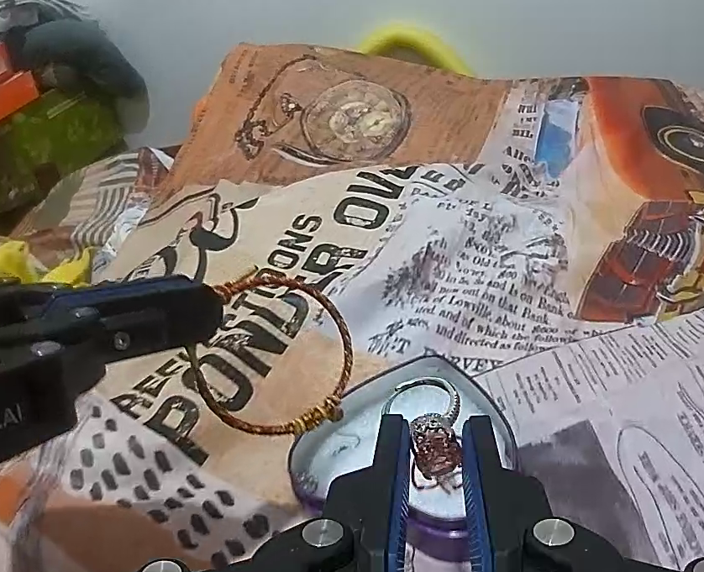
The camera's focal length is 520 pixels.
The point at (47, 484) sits 21.6cm from the camera.
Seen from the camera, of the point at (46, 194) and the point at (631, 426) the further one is the point at (46, 194).
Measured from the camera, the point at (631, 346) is 26.8cm away.
